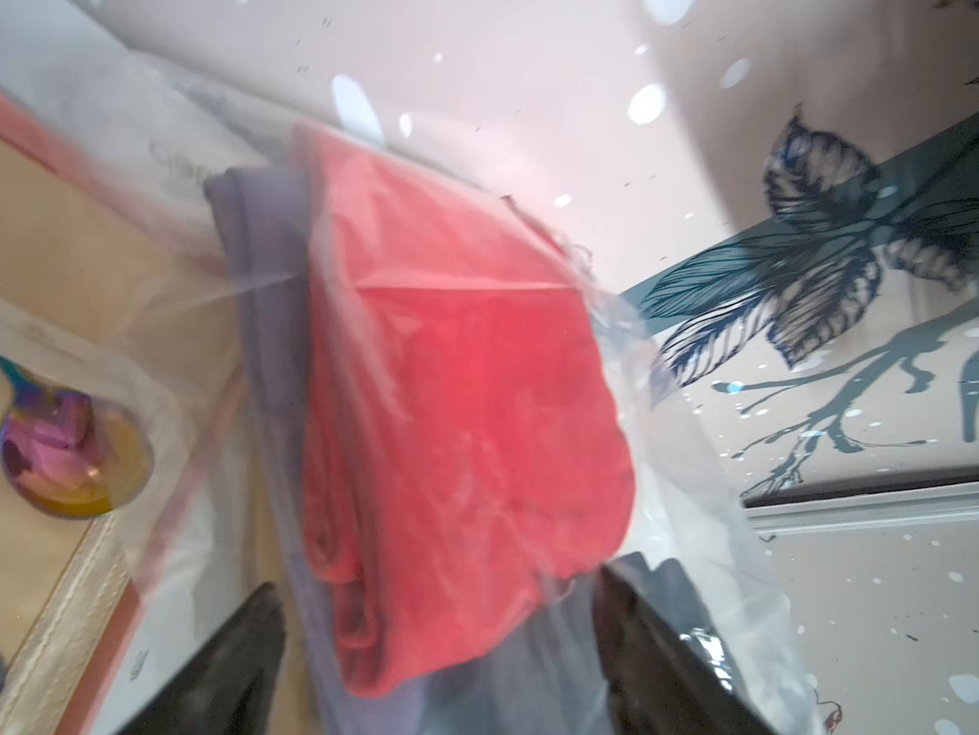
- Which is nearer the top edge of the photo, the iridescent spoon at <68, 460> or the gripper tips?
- The iridescent spoon at <68, 460> is nearer the top of the photo than the gripper tips.
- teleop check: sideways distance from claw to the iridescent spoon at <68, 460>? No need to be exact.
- 5 inches left, approximately.
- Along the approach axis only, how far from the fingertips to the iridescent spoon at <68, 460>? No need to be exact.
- Approximately 2 inches.
